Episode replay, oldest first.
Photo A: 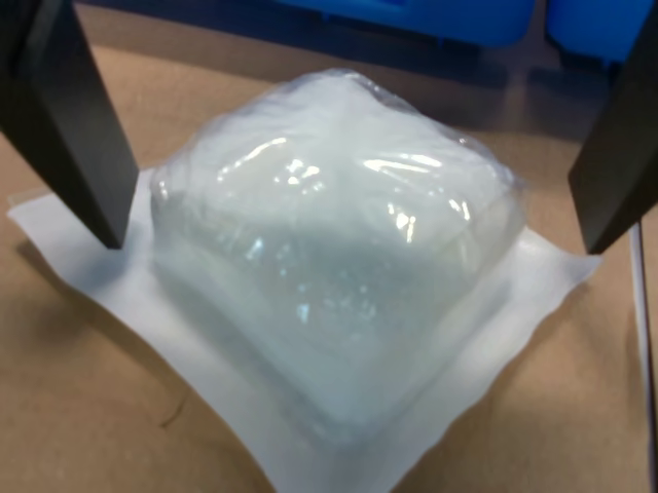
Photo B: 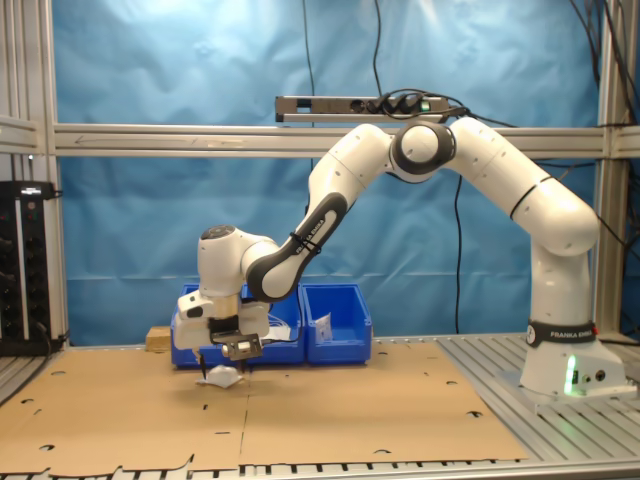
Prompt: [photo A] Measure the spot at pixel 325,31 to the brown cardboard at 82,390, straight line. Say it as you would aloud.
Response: Thirteen centimetres.

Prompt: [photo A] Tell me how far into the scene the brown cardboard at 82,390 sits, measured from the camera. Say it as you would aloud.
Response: Ten centimetres.

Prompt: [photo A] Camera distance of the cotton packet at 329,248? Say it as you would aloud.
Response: Nine centimetres.

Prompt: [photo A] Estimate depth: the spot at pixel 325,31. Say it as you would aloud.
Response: Nineteen centimetres.

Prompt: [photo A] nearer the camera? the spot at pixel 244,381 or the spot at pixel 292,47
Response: The spot at pixel 244,381.

